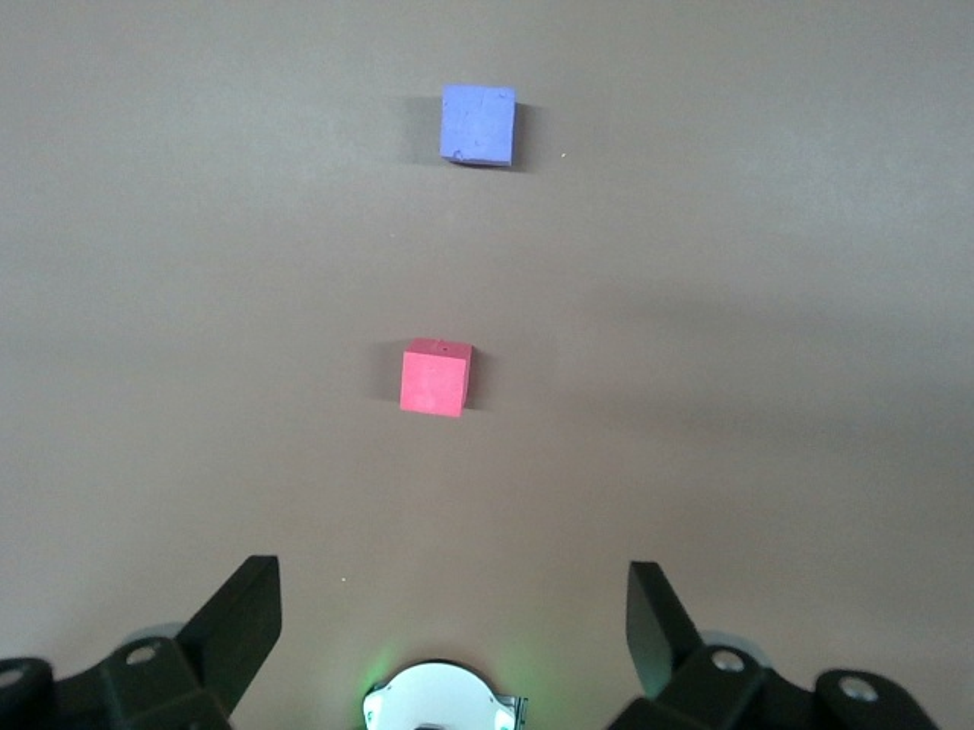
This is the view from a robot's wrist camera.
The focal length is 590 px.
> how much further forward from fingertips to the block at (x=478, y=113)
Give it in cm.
It's 36.1 cm.
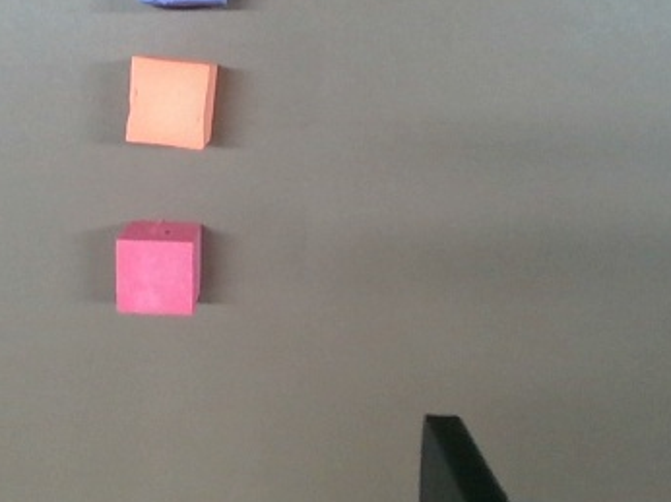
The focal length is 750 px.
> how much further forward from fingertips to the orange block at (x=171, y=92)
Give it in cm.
It's 39.8 cm.
